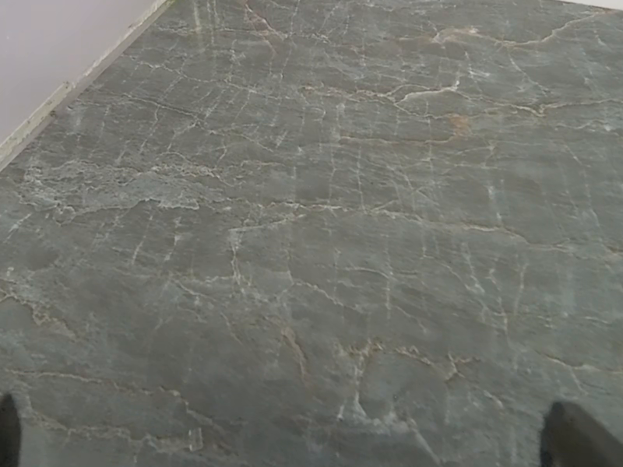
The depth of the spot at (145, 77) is 31.4 cm.
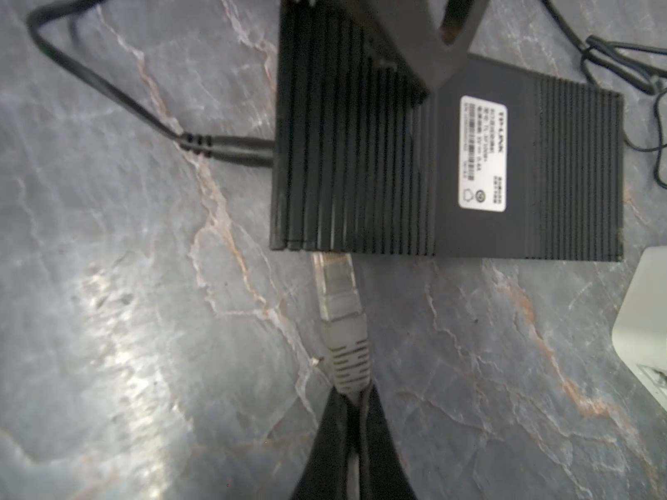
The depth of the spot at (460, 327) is 11.8 cm.
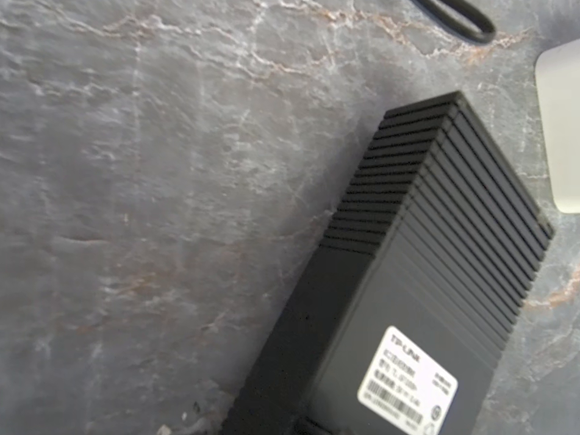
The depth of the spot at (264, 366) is 11.0 cm.
